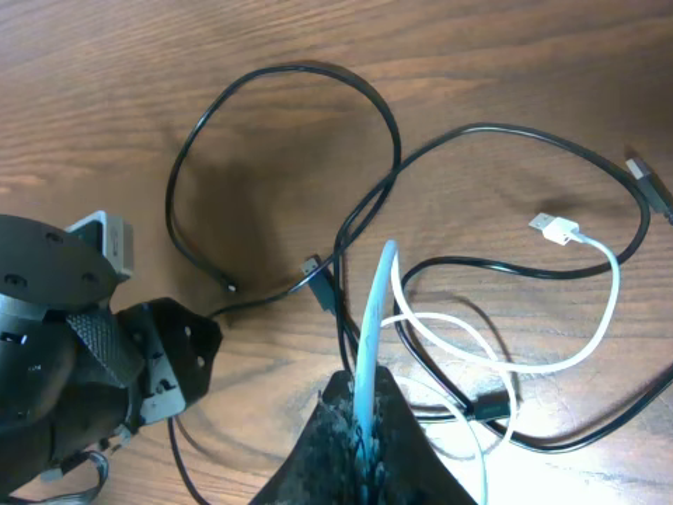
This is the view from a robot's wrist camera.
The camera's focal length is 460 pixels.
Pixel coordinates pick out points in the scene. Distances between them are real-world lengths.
Can you estimate how far the spot at (136,265) is from the spot at (523,358)? Round it.
13 in.
If you measured straight from the spot at (532,427) to the spot at (411,124) with a ruler, what would you get? Round it.
8 in.
Using depth, how far is the spot at (428,387) from the spot at (417,254)? Round it.
3 in.
What is the distance between the camera and the spot at (417,254)? Round it.
12 in.
Is it more than 30 in from the camera to the spot at (523,358)? True or false?
False.
am i right that the spot at (136,265) is further from camera than the spot at (411,124)
True or false?
True.
Guess how far the spot at (532,427) is from the lens. Round it.
11 in.
